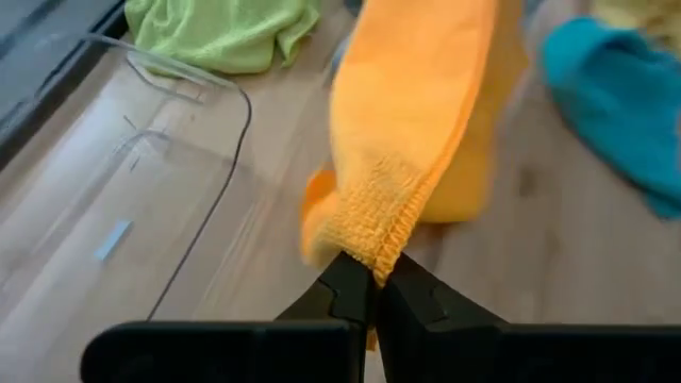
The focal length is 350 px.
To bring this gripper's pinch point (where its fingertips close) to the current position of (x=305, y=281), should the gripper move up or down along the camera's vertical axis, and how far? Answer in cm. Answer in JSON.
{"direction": "down", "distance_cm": 5.8}

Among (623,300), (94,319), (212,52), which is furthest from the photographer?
(212,52)

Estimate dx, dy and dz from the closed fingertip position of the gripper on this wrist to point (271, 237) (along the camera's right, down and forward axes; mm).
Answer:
(-75, 21, 209)

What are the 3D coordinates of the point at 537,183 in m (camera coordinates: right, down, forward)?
(0.204, -0.011, 0.358)

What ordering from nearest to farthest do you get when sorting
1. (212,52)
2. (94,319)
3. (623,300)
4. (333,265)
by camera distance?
(333,265) < (94,319) < (623,300) < (212,52)

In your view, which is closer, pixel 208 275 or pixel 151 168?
pixel 208 275

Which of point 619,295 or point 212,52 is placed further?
point 212,52

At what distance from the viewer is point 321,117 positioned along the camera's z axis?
0.373 m

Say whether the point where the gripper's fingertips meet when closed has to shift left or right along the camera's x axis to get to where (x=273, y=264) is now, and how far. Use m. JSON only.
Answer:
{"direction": "left", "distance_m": 0.072}

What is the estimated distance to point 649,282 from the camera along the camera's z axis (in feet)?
1.060

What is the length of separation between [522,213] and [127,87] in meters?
0.437

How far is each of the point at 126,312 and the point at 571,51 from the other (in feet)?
1.705

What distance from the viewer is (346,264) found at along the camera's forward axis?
83 mm

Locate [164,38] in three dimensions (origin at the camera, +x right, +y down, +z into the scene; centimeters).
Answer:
(-19.8, -17.3, 38.1)

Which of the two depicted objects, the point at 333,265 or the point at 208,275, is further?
the point at 208,275

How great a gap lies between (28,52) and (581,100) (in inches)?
23.98

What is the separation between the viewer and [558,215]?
1.131ft

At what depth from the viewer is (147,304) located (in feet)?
0.952

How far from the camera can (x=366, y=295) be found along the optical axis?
0.071 meters

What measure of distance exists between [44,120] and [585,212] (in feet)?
1.837

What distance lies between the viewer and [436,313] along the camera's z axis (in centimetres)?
6.1

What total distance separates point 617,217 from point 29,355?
0.543 meters

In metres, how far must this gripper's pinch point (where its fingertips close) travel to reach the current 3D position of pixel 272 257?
0.219

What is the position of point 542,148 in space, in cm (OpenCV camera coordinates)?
(21.9, -5.0, 37.6)

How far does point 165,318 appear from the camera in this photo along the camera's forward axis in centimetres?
28.6

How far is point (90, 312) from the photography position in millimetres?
285

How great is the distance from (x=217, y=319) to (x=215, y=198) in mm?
111
